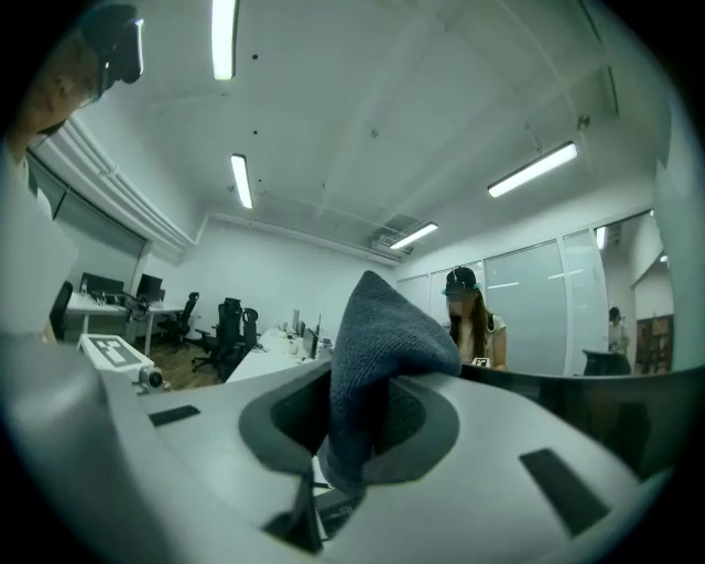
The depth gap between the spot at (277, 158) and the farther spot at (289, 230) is one hundred twenty-three centimetres.
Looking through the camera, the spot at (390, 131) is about one hundred seventy-eight centimetres away.
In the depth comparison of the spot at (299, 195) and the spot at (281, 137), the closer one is the spot at (281, 137).
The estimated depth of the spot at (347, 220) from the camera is three hundred ninety-six centimetres.
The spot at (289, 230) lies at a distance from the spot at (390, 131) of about two hundred seventy-two centimetres.
